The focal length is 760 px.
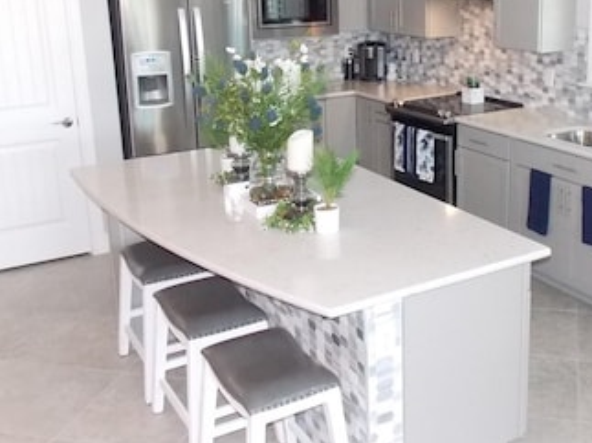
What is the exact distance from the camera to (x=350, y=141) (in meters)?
5.94

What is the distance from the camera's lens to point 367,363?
8.18 feet

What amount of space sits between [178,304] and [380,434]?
0.94m

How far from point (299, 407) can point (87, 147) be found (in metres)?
3.12

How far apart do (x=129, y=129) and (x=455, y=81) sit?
2.43 metres

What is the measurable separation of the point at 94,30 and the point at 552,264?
3199 mm

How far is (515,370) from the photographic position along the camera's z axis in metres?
2.80

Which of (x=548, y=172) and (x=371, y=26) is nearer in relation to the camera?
(x=548, y=172)

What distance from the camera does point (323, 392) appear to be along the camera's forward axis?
100 inches

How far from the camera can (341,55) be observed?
20.9ft

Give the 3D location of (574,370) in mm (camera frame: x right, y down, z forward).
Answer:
(1332, 715, 3576)

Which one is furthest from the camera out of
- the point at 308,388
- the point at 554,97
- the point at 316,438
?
the point at 554,97

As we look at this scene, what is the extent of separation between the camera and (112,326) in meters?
4.36

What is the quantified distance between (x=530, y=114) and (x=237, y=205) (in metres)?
2.51

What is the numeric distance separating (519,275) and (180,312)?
1275 millimetres

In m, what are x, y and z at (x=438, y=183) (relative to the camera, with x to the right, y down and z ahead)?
(0.96, -0.25, 5.03)

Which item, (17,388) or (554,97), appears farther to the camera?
(554,97)

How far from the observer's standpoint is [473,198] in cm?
480

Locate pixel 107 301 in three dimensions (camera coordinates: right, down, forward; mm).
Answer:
(-1075, 448, 4660)

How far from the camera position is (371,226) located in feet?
9.58

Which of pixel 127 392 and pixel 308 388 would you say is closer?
pixel 308 388

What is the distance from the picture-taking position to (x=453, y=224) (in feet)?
9.50

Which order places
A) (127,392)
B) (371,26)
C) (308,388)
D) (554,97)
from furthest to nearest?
(371,26)
(554,97)
(127,392)
(308,388)
